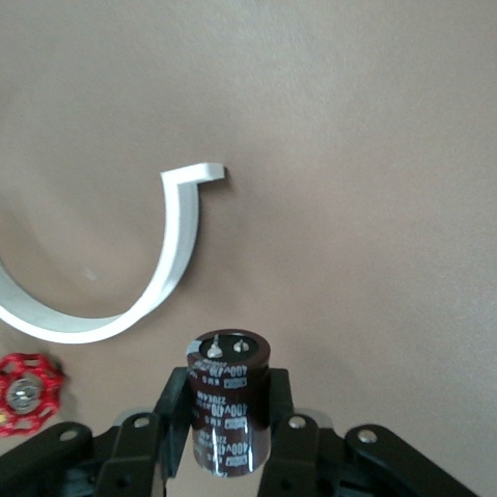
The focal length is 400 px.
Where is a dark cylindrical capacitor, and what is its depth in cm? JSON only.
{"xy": [226, 399], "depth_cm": 13.4}
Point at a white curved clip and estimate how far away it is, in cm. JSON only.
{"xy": [181, 228], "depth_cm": 21.0}
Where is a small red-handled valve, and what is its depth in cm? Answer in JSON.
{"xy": [19, 394], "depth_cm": 24.7}
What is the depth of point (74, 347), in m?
0.27
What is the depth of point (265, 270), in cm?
22.5
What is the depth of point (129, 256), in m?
0.24
